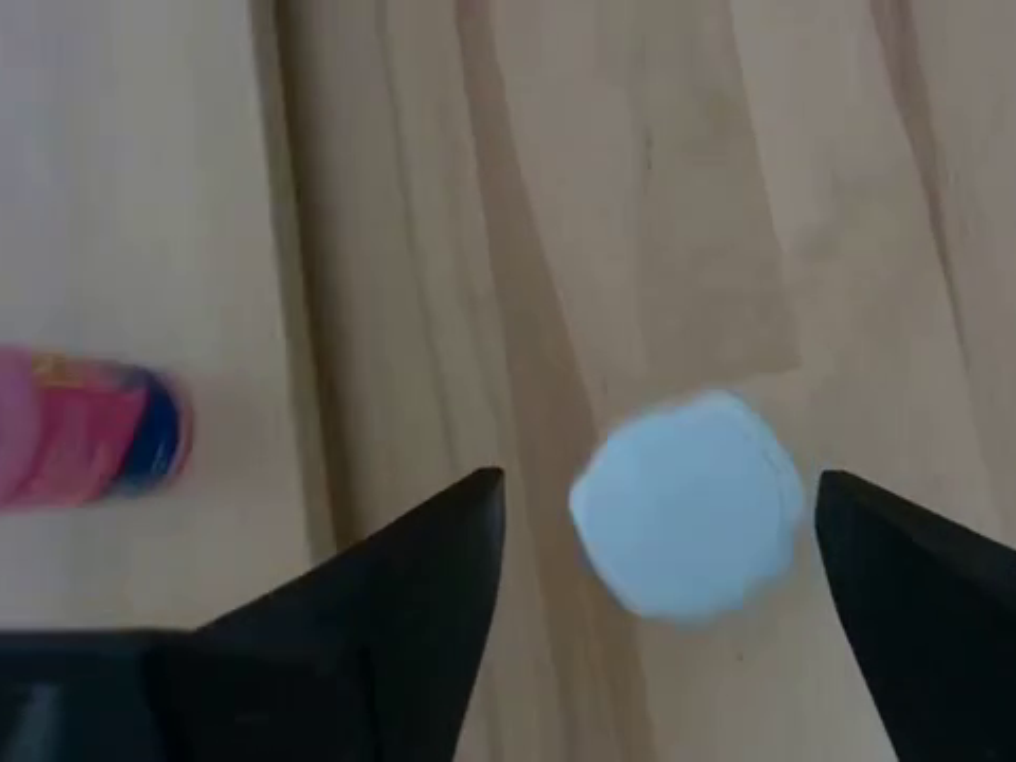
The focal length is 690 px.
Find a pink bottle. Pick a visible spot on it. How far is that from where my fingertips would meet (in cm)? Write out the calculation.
Where the fingertips would meet: pixel (675, 507), depth ≈ 11.0 cm
Pink bottle: pixel (60, 430), depth ≈ 15.7 cm
Forward = object depth - fingertip depth = 15.7 - 11.0 = 4.7 cm
Right of the fingertips ≈ -13.8 cm
Down from the fingertips ≈ -0.9 cm
Distance = sqrt(forward^2 + right^2 + down^2) = sqrt(4.7^2 + (-13.8)^2 + (-0.9)^2) = 14.6 cm
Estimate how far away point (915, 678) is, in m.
0.081
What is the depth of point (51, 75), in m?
0.205
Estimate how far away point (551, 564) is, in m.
0.215
